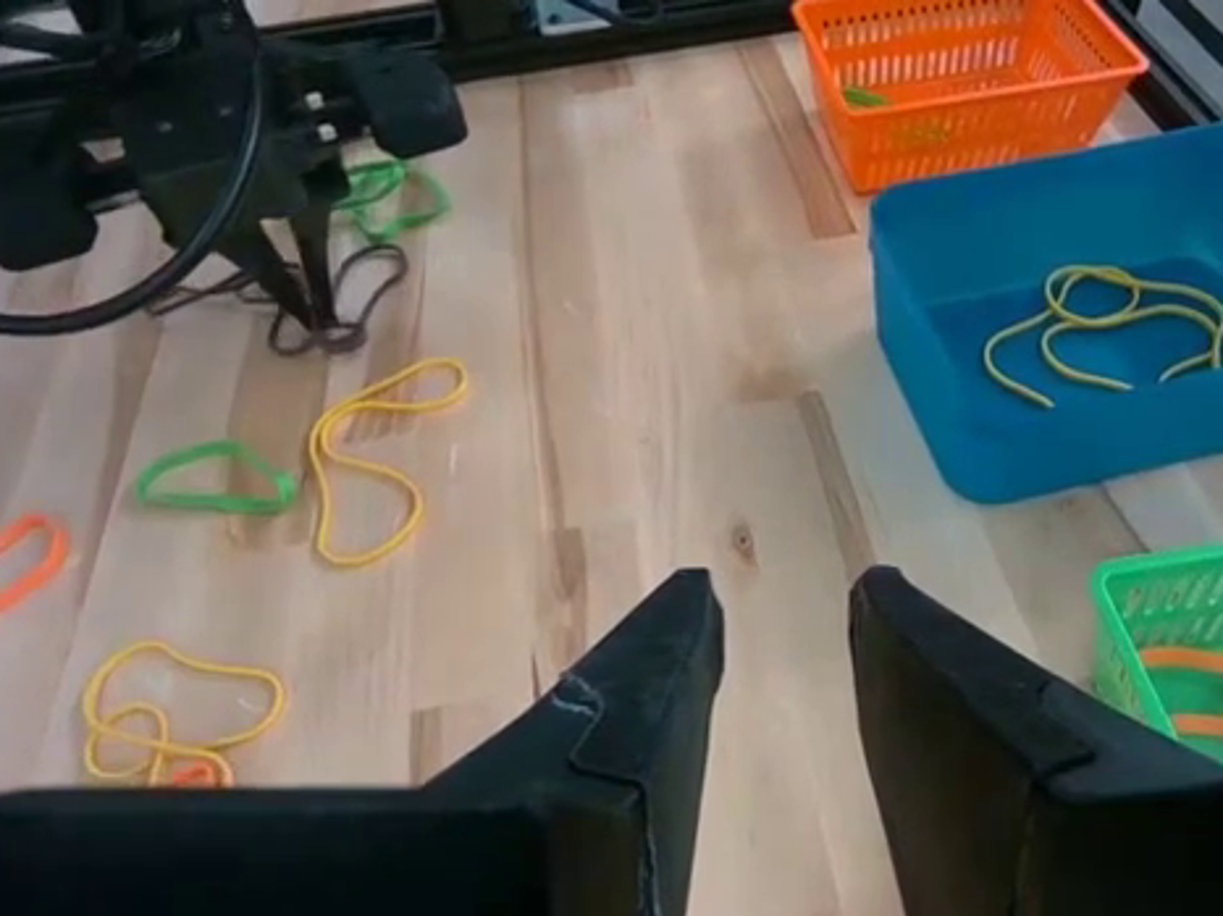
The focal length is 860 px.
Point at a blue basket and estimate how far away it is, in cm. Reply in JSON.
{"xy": [1211, 208], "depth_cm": 38.5}
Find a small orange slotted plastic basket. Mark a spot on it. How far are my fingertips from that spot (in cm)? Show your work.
Where the fingertips would meet: pixel (797, 609), depth ≈ 10.9 cm
Small orange slotted plastic basket: pixel (1019, 103), depth ≈ 40.6 cm
Ahead = object depth - fingertip depth = 40.6 - 10.9 = 29.7 cm
Right of the fingertips ≈ 13.5 cm
Down from the fingertips ≈ -19.0 cm
Straight-line distance = √(ahead² + right² + down²) = √(29.7² + 13.5² + (-19.0)²) = 37.8 cm
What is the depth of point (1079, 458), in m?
0.31
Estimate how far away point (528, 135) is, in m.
0.50
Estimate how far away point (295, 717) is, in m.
0.30
